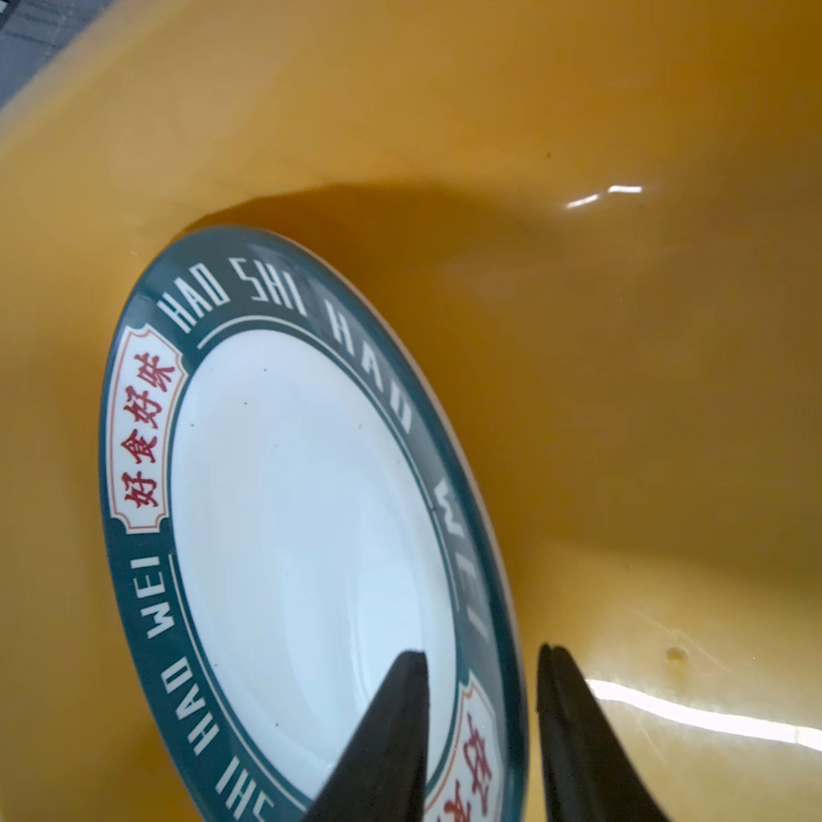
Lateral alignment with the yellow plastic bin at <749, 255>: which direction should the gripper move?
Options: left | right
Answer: right
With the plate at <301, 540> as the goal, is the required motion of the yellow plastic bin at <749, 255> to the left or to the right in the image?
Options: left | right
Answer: left
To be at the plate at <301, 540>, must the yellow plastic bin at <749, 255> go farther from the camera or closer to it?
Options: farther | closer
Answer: farther
